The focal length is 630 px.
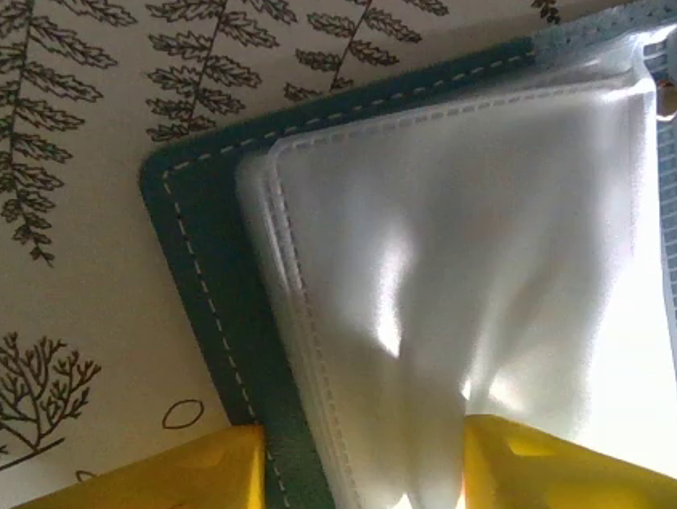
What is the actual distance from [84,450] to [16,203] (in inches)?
1.46

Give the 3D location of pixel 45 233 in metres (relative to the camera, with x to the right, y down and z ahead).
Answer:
(-0.039, -0.003, 0.084)

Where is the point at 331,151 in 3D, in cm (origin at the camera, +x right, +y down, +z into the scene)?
(-0.1, -1.4, 8.2)

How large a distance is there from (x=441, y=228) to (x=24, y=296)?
58 mm

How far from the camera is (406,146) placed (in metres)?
0.083

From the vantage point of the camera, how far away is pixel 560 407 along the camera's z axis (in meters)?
0.102

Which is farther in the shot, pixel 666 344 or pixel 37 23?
pixel 666 344

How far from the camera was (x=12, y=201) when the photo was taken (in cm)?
8.2

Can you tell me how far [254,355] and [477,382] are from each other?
1.36 inches

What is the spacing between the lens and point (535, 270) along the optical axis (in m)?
0.094

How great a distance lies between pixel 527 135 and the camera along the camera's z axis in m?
0.087

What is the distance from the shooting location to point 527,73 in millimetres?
89

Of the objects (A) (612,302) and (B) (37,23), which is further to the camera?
(A) (612,302)

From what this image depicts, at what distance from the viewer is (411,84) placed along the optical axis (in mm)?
88

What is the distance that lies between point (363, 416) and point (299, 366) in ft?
0.042

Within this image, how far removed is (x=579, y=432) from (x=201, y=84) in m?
0.081

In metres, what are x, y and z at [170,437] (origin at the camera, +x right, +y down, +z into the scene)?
(-0.025, 0.027, 0.096)

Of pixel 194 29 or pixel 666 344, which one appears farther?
pixel 666 344

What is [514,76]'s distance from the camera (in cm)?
8.9

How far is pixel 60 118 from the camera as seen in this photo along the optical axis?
80 millimetres

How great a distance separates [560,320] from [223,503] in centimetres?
5.7
